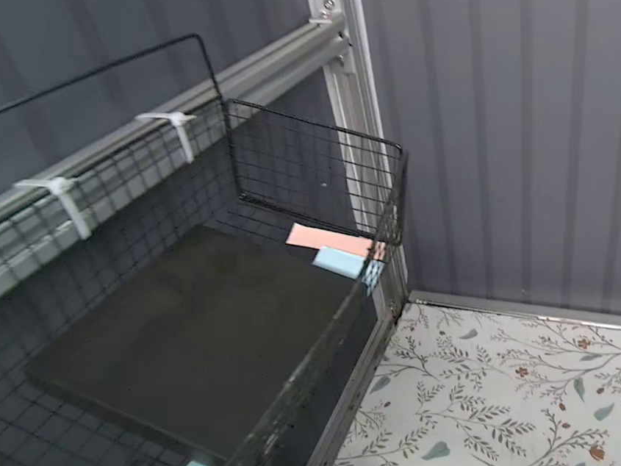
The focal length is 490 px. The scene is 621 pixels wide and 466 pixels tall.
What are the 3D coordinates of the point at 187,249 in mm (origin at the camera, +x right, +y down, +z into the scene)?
(-78, 11, 378)

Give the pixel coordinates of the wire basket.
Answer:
(312, 156)

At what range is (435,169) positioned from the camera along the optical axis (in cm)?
63.4

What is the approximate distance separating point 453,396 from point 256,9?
44.2cm

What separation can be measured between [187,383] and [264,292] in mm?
72

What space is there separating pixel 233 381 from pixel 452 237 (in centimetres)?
46.6

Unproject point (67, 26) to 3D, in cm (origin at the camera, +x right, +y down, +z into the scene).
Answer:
(-13.5, -11.4, 34.3)

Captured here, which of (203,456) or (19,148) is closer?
(203,456)

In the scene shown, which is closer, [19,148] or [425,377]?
[19,148]

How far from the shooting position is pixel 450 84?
561mm

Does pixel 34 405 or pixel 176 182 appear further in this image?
pixel 176 182

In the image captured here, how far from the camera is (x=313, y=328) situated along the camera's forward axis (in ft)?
1.033

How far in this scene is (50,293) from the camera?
0.326m

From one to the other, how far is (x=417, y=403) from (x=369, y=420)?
0.060 m

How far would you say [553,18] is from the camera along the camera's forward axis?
0.464 metres

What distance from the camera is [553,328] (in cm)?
60.3

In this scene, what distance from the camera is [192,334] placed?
31.8cm

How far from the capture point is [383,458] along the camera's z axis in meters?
0.540
